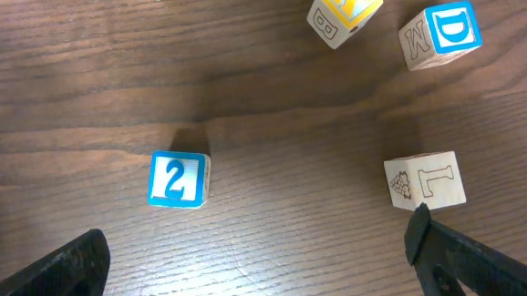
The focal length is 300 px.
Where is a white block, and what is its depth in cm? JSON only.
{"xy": [423, 176], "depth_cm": 16.9}
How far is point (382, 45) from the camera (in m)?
0.21
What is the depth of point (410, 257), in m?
0.09
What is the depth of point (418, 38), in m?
0.19
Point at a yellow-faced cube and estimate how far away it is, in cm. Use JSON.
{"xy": [348, 1], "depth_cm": 17.8}
